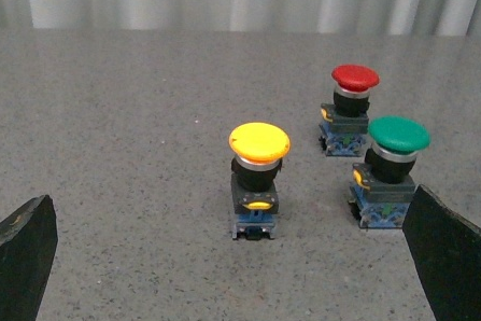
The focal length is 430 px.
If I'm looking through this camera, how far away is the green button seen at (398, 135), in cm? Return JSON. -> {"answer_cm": 28.0}
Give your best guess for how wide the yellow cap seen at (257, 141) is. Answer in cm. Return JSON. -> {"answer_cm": 3.9}
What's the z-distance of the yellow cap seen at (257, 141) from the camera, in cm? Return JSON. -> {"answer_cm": 27.6}
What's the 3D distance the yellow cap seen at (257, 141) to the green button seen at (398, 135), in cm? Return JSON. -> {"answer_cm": 9.3}
